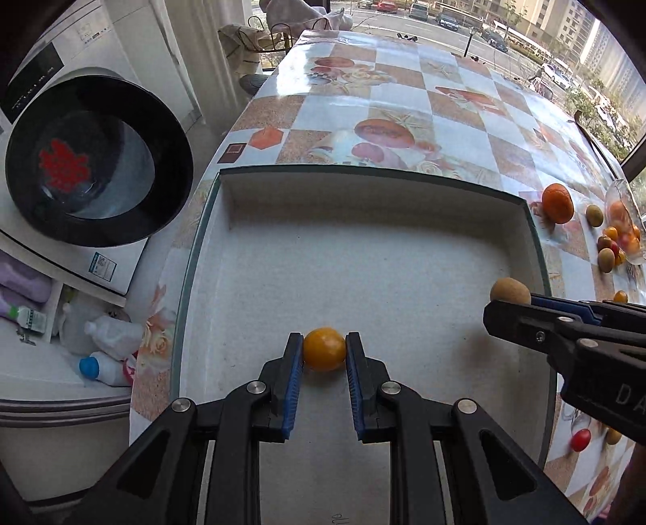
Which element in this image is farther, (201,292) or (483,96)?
(483,96)

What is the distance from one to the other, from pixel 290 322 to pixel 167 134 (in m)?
0.410

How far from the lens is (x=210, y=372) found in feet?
0.412

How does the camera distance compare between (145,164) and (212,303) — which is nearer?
(212,303)

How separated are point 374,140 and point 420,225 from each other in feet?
0.293

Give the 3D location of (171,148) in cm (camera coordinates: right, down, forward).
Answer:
(-27.7, -23.1, 34.3)

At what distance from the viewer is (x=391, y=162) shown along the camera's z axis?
6.98 inches

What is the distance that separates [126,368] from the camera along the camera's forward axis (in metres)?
0.442

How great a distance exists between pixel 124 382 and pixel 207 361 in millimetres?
630

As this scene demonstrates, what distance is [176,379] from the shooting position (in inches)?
3.91

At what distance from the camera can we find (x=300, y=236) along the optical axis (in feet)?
0.505

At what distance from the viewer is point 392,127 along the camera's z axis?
192 millimetres

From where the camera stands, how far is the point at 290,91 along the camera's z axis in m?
0.217

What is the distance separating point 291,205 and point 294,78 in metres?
0.200

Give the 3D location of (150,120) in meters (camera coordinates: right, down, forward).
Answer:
(-0.287, -0.254, 0.273)

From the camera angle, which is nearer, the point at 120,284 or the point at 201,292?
the point at 201,292

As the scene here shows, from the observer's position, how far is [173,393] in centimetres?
9.7

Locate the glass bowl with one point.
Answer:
[623,225]
